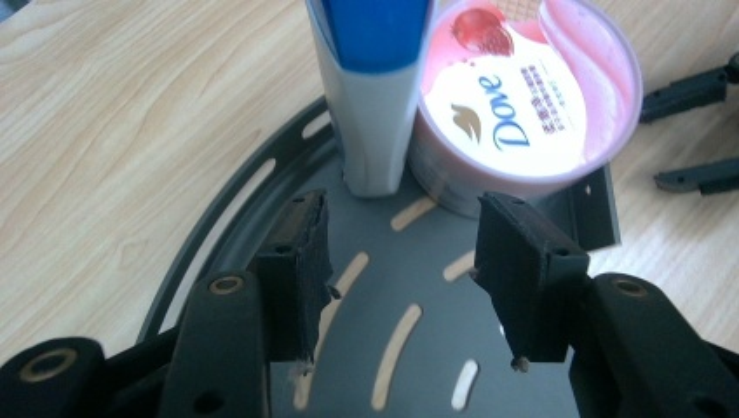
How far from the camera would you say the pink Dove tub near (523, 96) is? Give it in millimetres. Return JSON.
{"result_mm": 156}
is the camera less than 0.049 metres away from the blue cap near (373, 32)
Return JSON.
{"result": false}
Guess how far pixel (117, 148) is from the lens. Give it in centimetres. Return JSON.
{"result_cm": 23.3}
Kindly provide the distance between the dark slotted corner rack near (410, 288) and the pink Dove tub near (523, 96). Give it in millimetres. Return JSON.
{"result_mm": 112}
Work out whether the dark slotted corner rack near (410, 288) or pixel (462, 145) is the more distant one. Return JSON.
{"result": "dark slotted corner rack near (410, 288)"}
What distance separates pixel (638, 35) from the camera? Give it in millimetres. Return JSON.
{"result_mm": 246}
